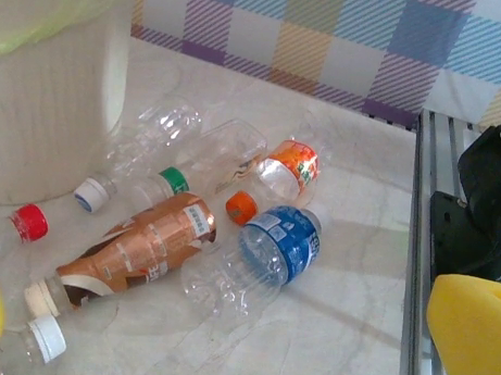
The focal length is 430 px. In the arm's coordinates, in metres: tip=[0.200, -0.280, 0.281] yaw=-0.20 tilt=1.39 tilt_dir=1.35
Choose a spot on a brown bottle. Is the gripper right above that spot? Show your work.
Brown bottle: pixel (136, 251)
Where the gripper would land: below the picture
Error right in the picture ~ -0.037 m
Error up in the picture ~ 0.172 m
Picture right, in the arm's axes = (cos(yaw), sin(yaw)) = (cos(-0.20), sin(-0.20)) = (0.980, -0.199)
Picture up, in the arm's axes = (-sin(yaw), cos(yaw)) = (0.199, 0.980)
Move = error right * picture right + error up * picture up = -0.037 * (0.980, -0.199) + 0.172 * (0.199, 0.980) = (-0.002, 0.176) m
New position = tip + move = (0.200, -0.280) + (-0.002, 0.176) = (0.198, -0.104) m
Length of the move = sqrt((-0.002)**2 + 0.176**2) = 0.176 m
Lined up (within 0.02 m)? 0.176 >= 0.02, so no
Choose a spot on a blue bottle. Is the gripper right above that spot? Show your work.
Blue bottle: pixel (277, 246)
Where the gripper would land: below the picture
Error right in the picture ~ 0.082 m
Error up in the picture ~ 0.186 m
Picture right, in the arm's axes = (cos(yaw), sin(yaw)) = (cos(-0.20), sin(-0.20)) = (0.980, -0.199)
Picture up, in the arm's axes = (-sin(yaw), cos(yaw)) = (0.199, 0.980)
Move = error right * picture right + error up * picture up = 0.082 * (0.980, -0.199) + 0.186 * (0.199, 0.980) = (0.117, 0.166) m
New position = tip + move = (0.200, -0.280) + (0.117, 0.166) = (0.317, -0.114) m
Length of the move = sqrt(0.117**2 + 0.166**2) = 0.203 m
Lined up (within 0.02 m)? 0.203 >= 0.02, so no
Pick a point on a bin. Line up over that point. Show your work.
Bin: pixel (0, 39)
Where the gripper would land: below the picture
Error right in the picture ~ -0.144 m
Error up in the picture ~ 0.229 m
Picture right, in the arm's axes = (cos(yaw), sin(yaw)) = (cos(-0.20), sin(-0.20)) = (0.980, -0.199)
Picture up, in the arm's axes = (-sin(yaw), cos(yaw)) = (0.199, 0.980)
Move = error right * picture right + error up * picture up = -0.144 * (0.980, -0.199) + 0.229 * (0.199, 0.980) = (-0.096, 0.253) m
New position = tip + move = (0.200, -0.280) + (-0.096, 0.253) = (0.104, -0.027) m
Length of the move = sqrt((-0.096)**2 + 0.253**2) = 0.271 m
Lined up before moving (within 0.02 m)? 0.271 >= 0.02, so no
